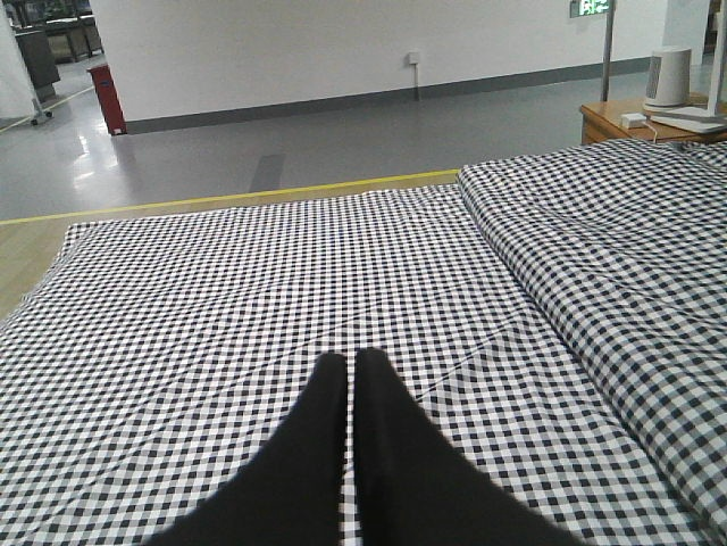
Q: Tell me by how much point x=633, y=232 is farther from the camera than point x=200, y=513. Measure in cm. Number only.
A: 90.2
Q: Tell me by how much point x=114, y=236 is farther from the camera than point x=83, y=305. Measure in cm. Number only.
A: 29.9
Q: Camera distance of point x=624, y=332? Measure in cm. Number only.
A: 71.5
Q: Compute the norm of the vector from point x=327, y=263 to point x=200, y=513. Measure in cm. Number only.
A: 106.5
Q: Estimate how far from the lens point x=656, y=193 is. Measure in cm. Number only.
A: 106.2
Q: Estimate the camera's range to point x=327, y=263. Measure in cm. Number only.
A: 112.8
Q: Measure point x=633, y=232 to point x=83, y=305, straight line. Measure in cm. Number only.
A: 100.0
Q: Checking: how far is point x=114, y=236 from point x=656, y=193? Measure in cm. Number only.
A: 118.6
